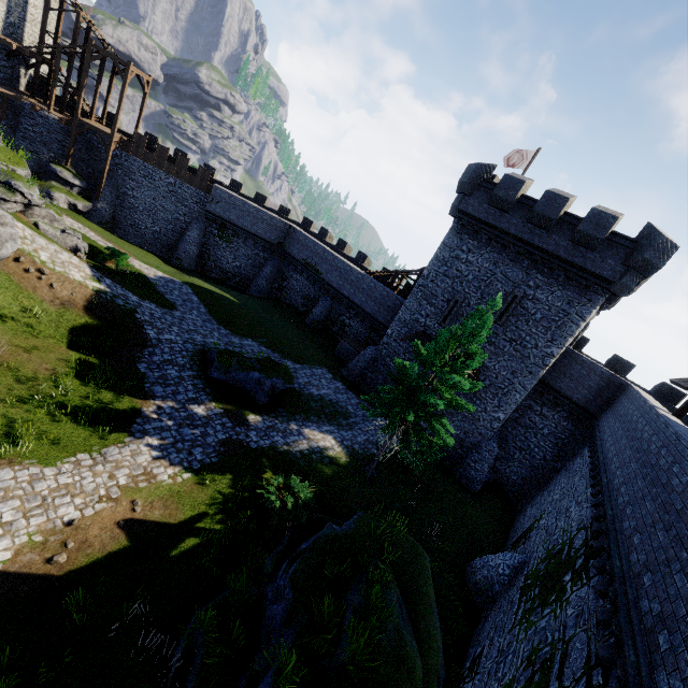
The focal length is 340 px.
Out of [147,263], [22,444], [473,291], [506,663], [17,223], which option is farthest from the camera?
[147,263]

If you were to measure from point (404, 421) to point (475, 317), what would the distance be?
5946 mm

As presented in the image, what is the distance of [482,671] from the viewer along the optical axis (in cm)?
1051

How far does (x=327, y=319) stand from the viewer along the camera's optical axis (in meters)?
33.2

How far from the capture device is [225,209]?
112 feet

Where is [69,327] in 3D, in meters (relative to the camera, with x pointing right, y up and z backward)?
(-12.41, 0.75, -15.55)

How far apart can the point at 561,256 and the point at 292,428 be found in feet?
56.9

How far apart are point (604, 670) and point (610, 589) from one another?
145cm

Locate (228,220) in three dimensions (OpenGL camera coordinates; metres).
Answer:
(-11.64, 12.40, -34.66)

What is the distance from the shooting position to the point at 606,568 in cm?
786

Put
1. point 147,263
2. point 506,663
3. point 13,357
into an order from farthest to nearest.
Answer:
point 147,263 → point 13,357 → point 506,663

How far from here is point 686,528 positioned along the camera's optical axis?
20.4 feet

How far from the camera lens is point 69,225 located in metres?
25.7

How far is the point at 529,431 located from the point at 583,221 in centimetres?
1324

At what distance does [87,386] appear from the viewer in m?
14.0

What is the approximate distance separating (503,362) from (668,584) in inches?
647

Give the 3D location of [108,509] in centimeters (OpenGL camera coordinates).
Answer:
(-725, -507, -1057)

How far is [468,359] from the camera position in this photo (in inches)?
597

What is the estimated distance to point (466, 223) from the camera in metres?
22.0

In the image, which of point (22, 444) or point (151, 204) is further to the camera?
point (151, 204)

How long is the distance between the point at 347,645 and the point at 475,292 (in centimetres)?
1948

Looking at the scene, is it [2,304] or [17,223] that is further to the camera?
[17,223]

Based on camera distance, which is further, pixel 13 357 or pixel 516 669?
pixel 13 357
